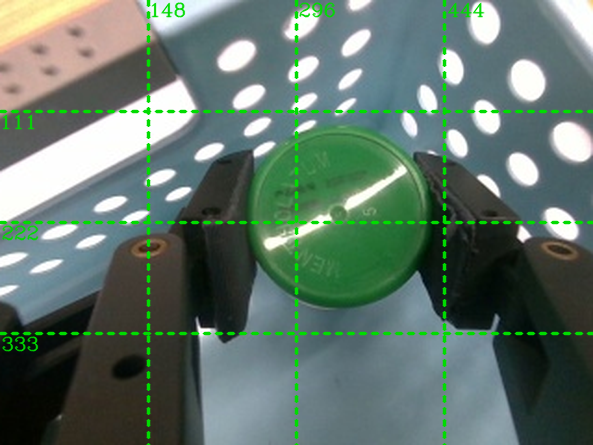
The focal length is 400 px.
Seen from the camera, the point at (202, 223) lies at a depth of eight centimetres.
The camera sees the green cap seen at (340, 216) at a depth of eight centimetres.
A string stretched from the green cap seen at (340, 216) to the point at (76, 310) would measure five centimetres.
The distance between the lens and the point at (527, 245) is seven centimetres.
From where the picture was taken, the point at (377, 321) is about fourteen centimetres away.
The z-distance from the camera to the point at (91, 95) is seven centimetres.
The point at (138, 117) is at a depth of nine centimetres.
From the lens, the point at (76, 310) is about seven centimetres away.
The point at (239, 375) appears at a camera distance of thirteen centimetres.
